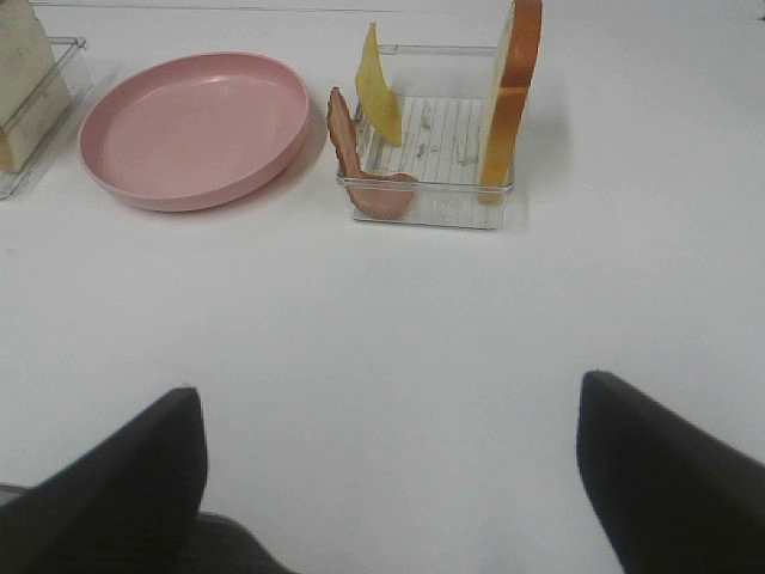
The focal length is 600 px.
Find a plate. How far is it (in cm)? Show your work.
Location: (200, 128)
Opposite edges: (81, 161), (307, 104)
Size in pixels = √((307 − 81)² + (161 − 104)²) = 233 px
Physical size ≈ 19.9 cm
Depth = focal length × physical size ÷ size in pixels = 600 × 19.9 ÷ 233 = 51.2 cm
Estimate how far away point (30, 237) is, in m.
0.498
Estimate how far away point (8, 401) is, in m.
0.403
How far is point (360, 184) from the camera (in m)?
0.451
